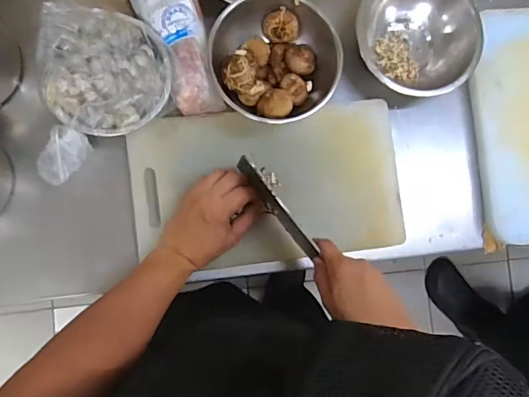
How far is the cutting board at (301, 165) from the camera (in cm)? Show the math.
Edge pixels: (132, 205), (398, 177)
Actual size ≈ 36.6 cm
Size in pixels = sqrt((398 - 132)^2 + (205 - 177)^2) = 267 px
Focal length ≈ 460 px
Distance = focal length * actual size / size in pixels = 460 * 36.6 / 267 = 63.1 cm
